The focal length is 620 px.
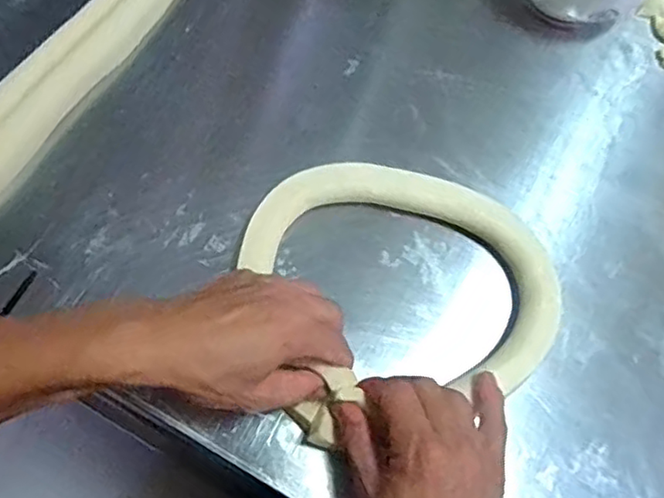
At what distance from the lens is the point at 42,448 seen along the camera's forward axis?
1150 millimetres

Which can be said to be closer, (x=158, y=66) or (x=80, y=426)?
(x=158, y=66)

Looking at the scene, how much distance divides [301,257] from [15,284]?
221mm

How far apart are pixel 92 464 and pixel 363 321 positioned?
3.037 ft

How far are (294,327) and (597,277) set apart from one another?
0.968 ft

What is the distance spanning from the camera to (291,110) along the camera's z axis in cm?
55.8

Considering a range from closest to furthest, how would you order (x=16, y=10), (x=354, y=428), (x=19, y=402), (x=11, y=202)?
(x=19, y=402) → (x=354, y=428) → (x=11, y=202) → (x=16, y=10)

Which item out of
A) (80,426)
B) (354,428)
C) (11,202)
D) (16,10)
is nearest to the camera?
(354,428)

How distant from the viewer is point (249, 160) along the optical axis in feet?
1.727

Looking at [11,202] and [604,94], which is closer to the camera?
[11,202]

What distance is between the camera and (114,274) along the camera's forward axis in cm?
45.7

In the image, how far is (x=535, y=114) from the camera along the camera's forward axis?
0.619 metres

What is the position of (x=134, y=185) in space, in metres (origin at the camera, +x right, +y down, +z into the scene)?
(-0.165, -0.053, 0.492)

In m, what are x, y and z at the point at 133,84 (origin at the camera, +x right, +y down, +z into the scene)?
(-0.183, -0.149, 0.542)

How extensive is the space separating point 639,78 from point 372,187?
0.323 metres

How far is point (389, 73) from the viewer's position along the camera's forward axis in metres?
0.598

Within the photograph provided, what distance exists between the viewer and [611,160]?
0.607 m

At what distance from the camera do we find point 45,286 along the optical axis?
0.442 metres

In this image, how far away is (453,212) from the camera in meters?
0.512

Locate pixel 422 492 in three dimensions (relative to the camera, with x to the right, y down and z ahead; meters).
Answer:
(0.047, 0.135, 0.354)

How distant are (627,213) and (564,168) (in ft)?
0.207

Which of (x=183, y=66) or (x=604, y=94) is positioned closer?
(x=183, y=66)

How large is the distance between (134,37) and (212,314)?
32.6 centimetres
